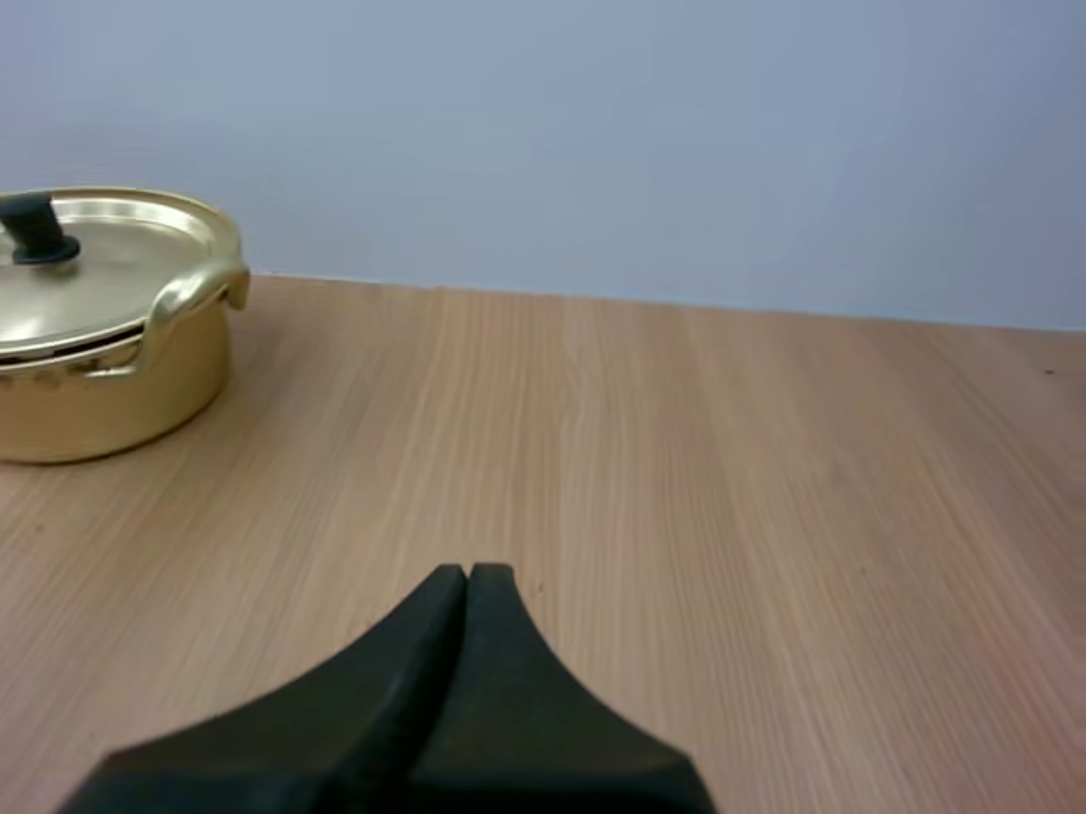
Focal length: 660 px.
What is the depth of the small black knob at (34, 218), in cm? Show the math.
Actual size ≈ 3.2 cm
Edges: (26, 193), (50, 262)
Apparent size = sqrt((50 - 26)^2 + (262 - 193)^2) = 73 px
Distance from the camera = focal length * actual size / apparent size = 660 * 3.2 / 73 = 28.9 cm
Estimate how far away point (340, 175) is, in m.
0.417
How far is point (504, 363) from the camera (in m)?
0.372
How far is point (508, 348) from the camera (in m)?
0.383
